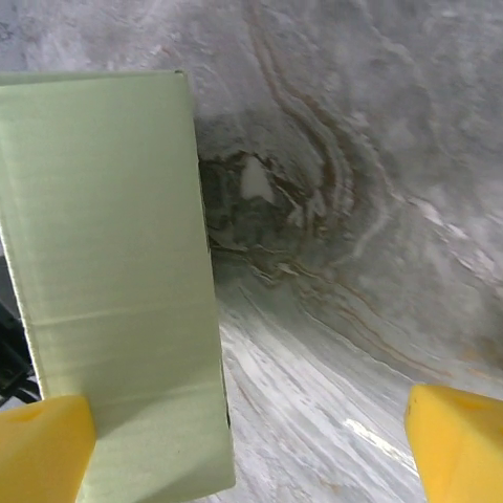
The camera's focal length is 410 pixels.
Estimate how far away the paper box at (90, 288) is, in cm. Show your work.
Actual size: about 4.1 cm
Edges: (16, 297), (212, 274)
Size in pixels = sqrt((212 - 16)^2 + (297 - 274)^2) = 197 px
Depth = focal length * actual size / size in pixels = 410 * 4.1 / 197 = 8.5 cm
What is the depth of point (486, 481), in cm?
6.4
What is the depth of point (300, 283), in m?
0.15
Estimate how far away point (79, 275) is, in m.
0.09
